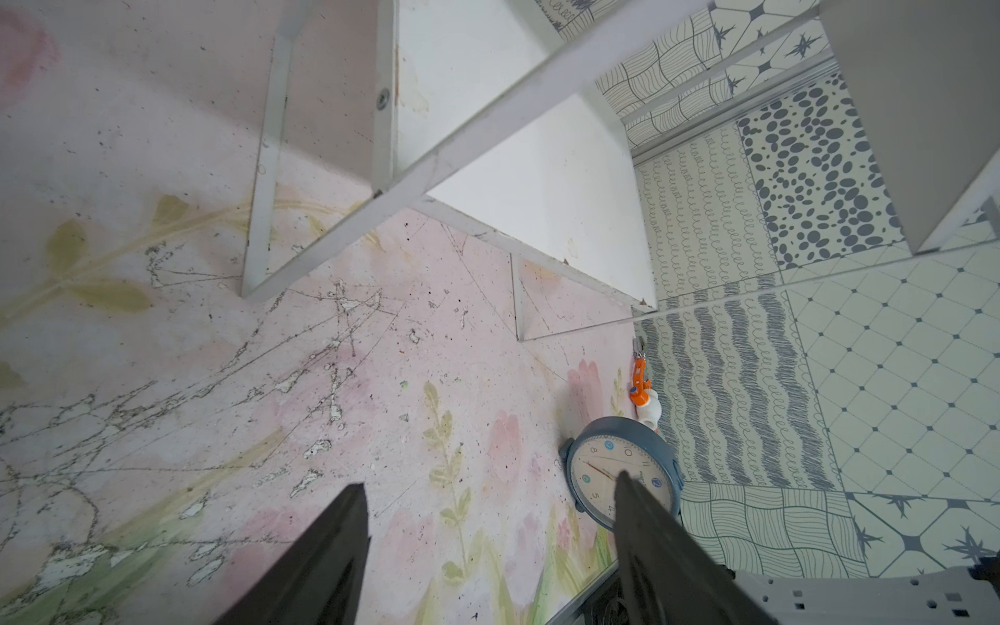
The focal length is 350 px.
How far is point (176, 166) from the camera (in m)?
0.21
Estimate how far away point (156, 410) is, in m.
0.18
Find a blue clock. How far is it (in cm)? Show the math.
Location: (616, 446)
Endpoints: (568, 484), (674, 457)
Apparent size = √((674 − 568)² + (484 − 457)²) = 109 px
Actual size ≈ 12.9 cm
Distance = focal length × actual size ÷ apparent size = 350 × 12.9 ÷ 109 = 41.4 cm
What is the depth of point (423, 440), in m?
0.30
